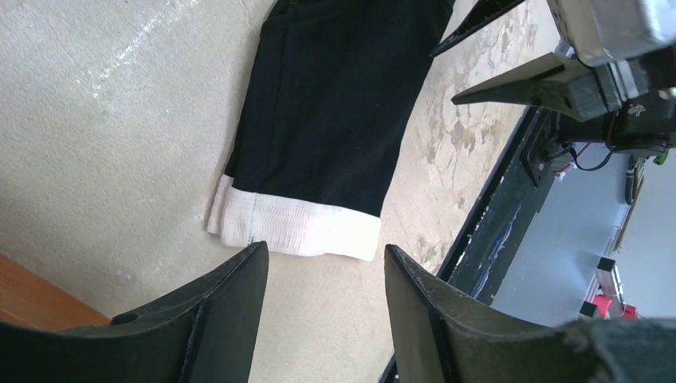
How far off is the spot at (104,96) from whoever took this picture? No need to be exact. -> The image puts the spot at (104,96) at a depth of 16 cm.
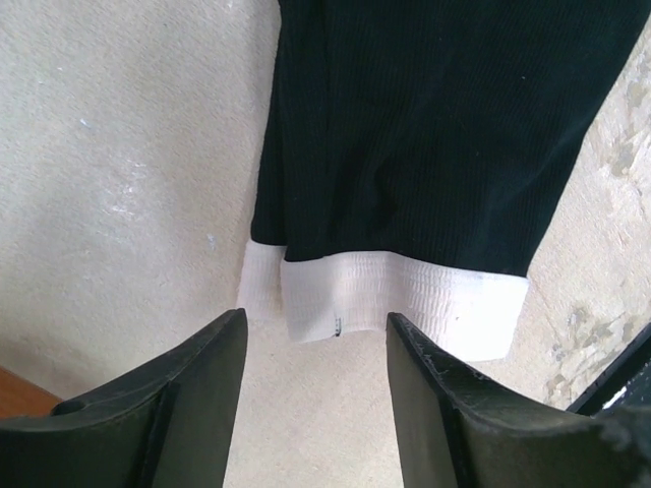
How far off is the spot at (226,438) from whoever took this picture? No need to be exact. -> The image puts the spot at (226,438) at a depth of 12 cm.
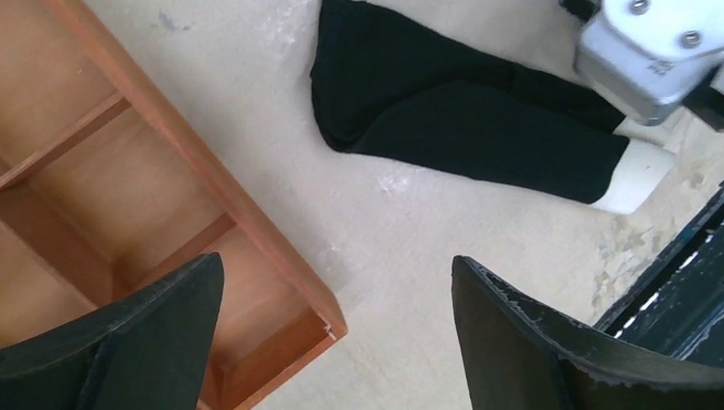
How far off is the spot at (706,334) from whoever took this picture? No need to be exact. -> The image puts the spot at (706,334) at a depth of 40 cm.
